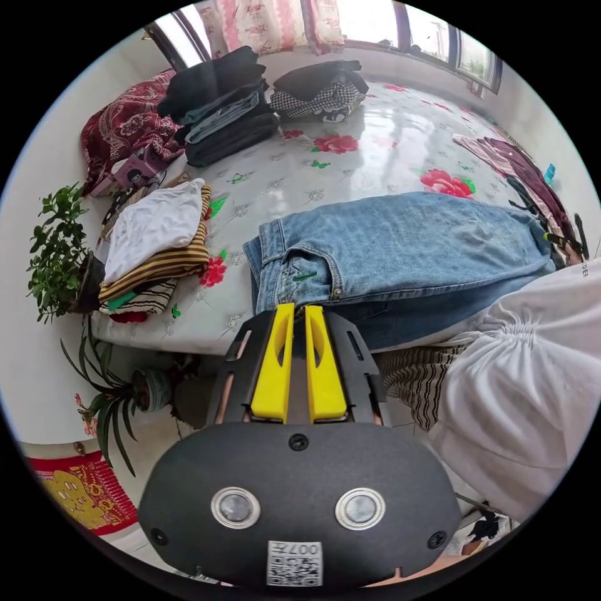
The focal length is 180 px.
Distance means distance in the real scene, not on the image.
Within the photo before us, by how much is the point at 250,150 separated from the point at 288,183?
0.288 meters

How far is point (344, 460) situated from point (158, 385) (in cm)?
109.6

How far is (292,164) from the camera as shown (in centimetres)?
40.3

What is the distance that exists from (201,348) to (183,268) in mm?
182

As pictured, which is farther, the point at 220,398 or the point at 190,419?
the point at 190,419

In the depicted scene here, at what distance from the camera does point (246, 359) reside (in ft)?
0.262

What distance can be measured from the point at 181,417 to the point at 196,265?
97.2 cm

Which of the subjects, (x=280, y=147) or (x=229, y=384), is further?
(x=280, y=147)

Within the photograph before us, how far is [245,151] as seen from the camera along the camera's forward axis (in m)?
0.464

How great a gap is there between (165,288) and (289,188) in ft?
1.275

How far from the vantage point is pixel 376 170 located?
0.357 metres

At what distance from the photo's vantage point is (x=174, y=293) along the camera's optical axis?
0.367m

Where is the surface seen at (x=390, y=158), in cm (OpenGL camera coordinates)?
(25.0, 42.3, -36.1)

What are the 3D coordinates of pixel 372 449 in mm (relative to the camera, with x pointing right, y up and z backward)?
(22, -47, -43)

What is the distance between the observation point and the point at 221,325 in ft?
1.070

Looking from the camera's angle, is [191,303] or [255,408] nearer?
[255,408]

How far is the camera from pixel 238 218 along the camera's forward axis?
38.4 cm

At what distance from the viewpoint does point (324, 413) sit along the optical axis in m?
0.061

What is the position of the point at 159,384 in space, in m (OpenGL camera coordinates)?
(-0.788, -0.430, -0.705)

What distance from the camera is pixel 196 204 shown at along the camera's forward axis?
1.143ft

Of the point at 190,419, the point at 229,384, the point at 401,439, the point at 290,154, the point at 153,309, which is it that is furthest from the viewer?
the point at 190,419

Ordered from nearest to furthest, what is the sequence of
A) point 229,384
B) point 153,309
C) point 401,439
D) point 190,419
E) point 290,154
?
1. point 401,439
2. point 229,384
3. point 153,309
4. point 290,154
5. point 190,419

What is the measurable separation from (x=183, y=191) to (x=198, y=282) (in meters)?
0.289
